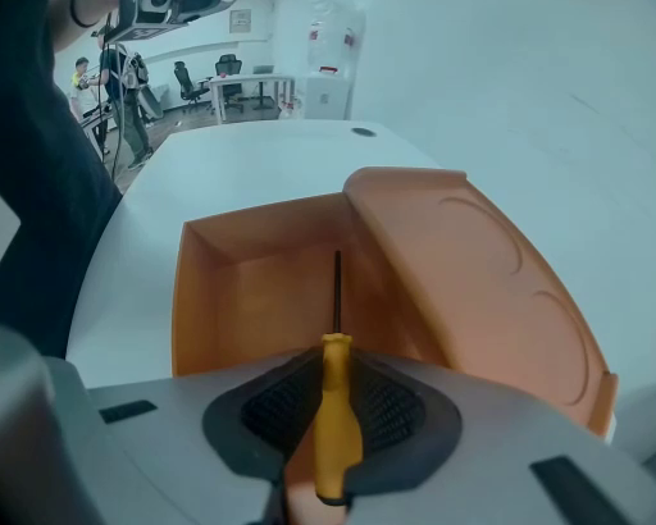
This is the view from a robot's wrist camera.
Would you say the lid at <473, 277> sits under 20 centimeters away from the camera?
yes
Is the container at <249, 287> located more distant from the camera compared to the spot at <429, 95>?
no
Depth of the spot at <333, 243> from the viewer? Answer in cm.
19 centimeters
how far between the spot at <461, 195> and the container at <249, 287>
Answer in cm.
21 centimeters
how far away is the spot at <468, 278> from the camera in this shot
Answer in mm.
104 millimeters
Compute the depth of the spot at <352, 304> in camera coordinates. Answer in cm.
16 centimeters
